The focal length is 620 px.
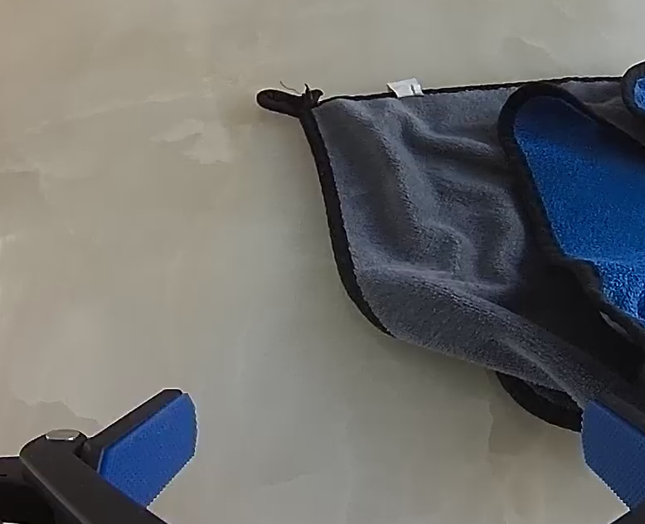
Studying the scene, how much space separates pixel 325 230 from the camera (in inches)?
13.61

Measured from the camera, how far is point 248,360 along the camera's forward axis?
0.30 m

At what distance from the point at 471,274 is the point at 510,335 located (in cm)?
5.6

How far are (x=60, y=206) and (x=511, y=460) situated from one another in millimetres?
314

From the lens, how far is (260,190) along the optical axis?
1.217ft

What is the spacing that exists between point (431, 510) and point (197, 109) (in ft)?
1.02

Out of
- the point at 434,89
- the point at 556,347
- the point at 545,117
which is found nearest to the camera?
the point at 556,347

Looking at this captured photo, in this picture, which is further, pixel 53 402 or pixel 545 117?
pixel 545 117

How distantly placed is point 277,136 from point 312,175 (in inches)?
1.79

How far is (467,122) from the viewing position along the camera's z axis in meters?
0.38

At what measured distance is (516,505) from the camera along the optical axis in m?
0.24

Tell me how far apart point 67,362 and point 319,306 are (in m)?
0.14

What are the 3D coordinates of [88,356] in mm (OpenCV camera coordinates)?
(-125, 49, 313)

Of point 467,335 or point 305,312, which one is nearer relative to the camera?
point 467,335

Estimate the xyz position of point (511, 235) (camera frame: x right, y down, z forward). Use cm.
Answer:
(9.7, -1.3, 31.3)

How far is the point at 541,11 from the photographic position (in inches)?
18.27

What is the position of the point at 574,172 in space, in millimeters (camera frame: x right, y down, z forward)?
(140, -50, 326)

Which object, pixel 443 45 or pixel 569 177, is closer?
pixel 569 177

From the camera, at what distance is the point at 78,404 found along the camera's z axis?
11.65 inches

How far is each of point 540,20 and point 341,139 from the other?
0.704ft

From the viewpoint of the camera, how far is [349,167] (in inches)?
14.42

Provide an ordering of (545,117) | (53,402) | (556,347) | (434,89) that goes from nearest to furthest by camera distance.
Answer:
(556,347) < (53,402) < (545,117) < (434,89)

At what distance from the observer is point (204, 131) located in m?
0.41
